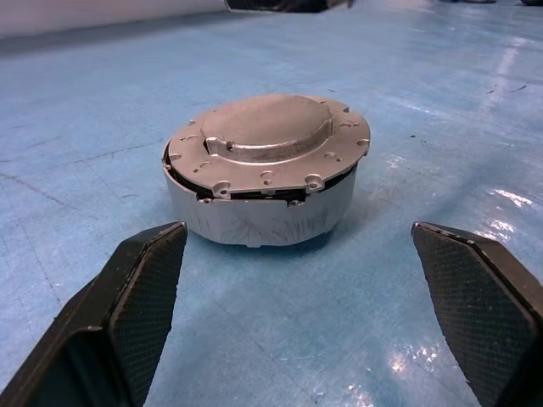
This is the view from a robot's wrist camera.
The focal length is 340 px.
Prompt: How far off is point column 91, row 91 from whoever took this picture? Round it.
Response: About 32 cm from the camera.

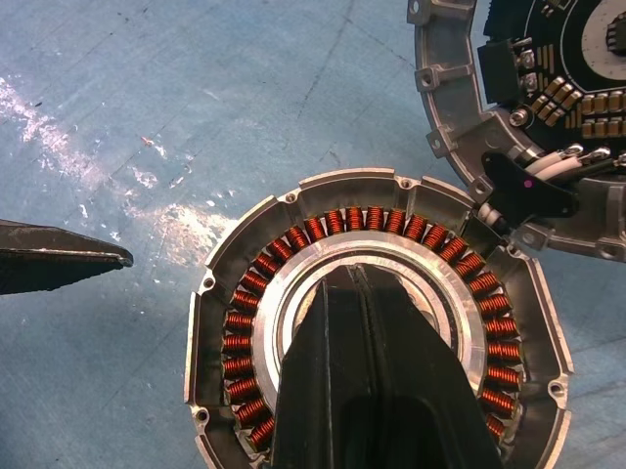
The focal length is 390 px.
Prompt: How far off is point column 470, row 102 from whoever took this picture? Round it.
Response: About 10 cm from the camera.

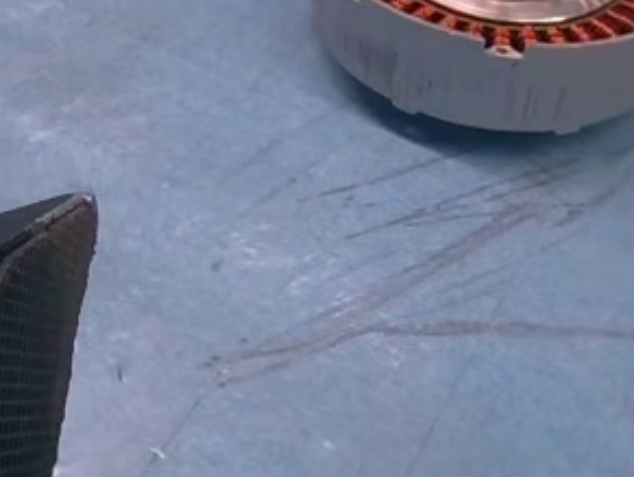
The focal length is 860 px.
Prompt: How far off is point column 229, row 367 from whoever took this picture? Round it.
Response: About 16 cm from the camera.

